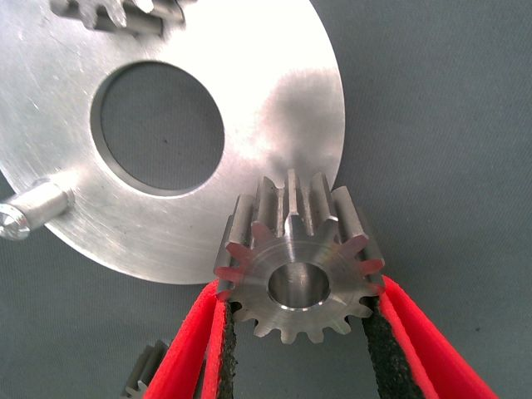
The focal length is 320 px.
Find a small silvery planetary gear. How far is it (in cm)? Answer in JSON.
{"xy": [317, 282], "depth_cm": 8.3}
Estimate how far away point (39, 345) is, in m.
0.176
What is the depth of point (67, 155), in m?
0.123
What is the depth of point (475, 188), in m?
0.127
